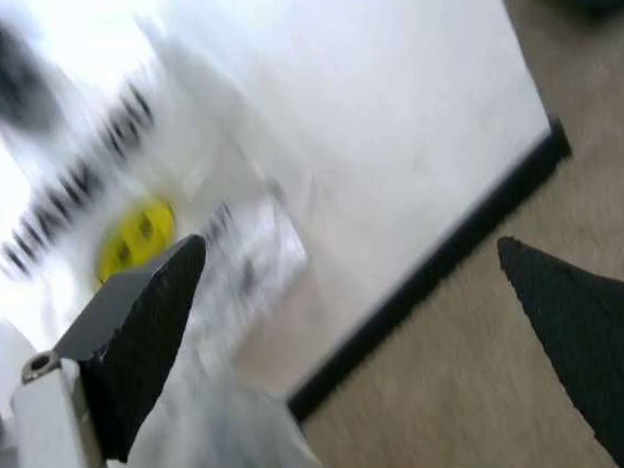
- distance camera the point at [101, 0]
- Approximately 40.8 cm.
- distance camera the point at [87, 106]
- Approximately 41.4 cm.
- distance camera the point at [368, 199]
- Approximately 51.6 cm.
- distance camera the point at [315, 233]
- Approximately 51.4 cm.
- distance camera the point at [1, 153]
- Approximately 41.0 cm.
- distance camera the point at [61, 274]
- Approximately 43.2 cm.
